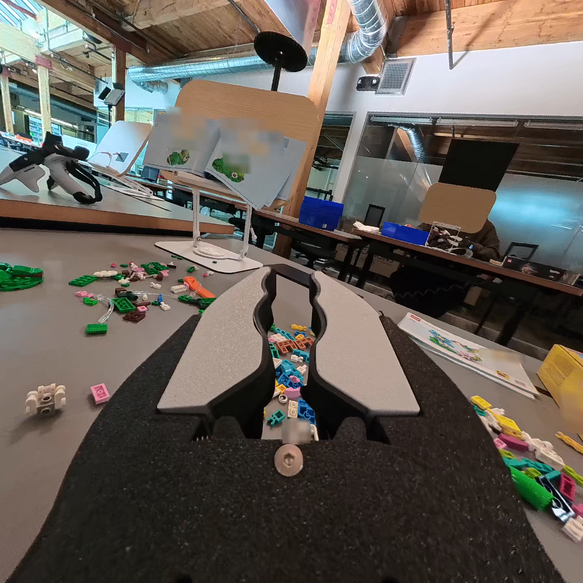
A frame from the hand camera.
Can you tell how far the spot at (x=533, y=114) is from the camera? Measure in metres. -> 2.69 m
How far away does the pink plate near (x=100, y=393) sit from the point where this was shot? Measure in metres. -> 0.18 m
Which is farther out, the spot at (x=36, y=502) or the spot at (x=440, y=140)? -> the spot at (x=440, y=140)
How far is the spot at (x=500, y=34) from the pink plate near (x=100, y=393)? Measure in metres. -> 4.55 m
which is nearer, the spot at (x=13, y=61) or the spot at (x=543, y=43) -> the spot at (x=543, y=43)
Say how far the spot at (x=355, y=99) is from the spot at (x=36, y=502). Measure in metres. -> 4.75 m
Of the two, the spot at (x=500, y=34) and the spot at (x=355, y=99), which one is farther back? -> the spot at (x=355, y=99)
